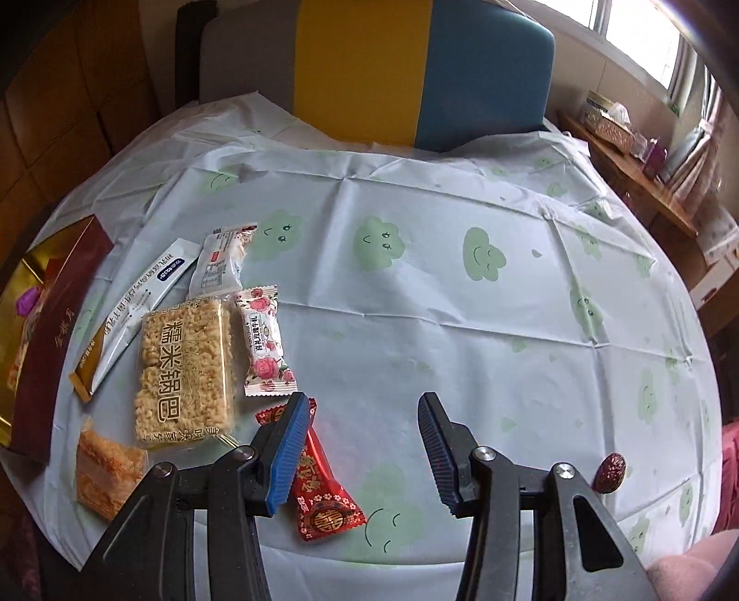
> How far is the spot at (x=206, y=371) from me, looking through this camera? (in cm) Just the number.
15.4
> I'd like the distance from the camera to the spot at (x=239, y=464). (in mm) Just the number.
70
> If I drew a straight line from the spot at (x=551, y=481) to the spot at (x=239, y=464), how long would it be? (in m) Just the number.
0.094
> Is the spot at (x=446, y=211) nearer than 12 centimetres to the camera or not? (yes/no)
No
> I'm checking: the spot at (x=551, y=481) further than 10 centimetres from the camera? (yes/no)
No
